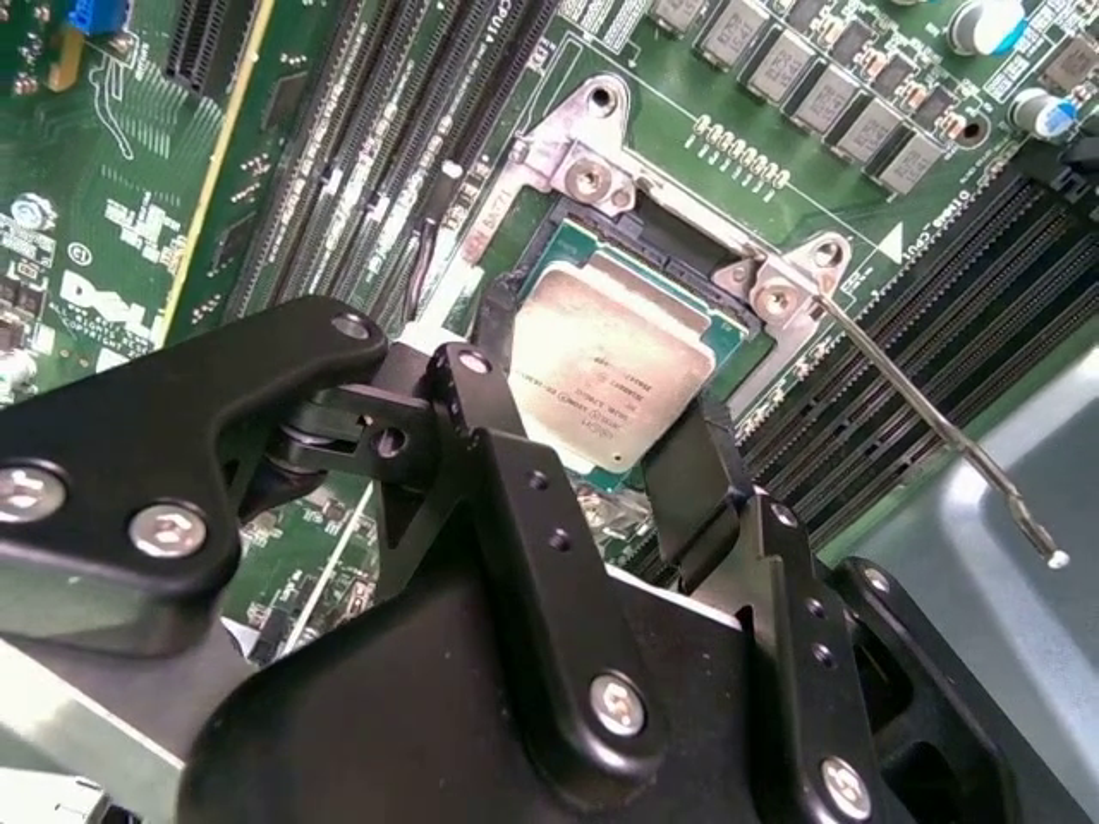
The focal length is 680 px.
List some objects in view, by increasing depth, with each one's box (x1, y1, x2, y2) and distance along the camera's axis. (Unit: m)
- white blue capacitor: [1008, 88, 1080, 141], 0.117 m
- black memory slot: [228, 0, 402, 318], 0.124 m
- green motherboard: [0, 0, 1099, 647], 0.140 m
- black memory slot: [276, 0, 458, 302], 0.145 m
- black memory slot: [321, 0, 498, 311], 0.148 m

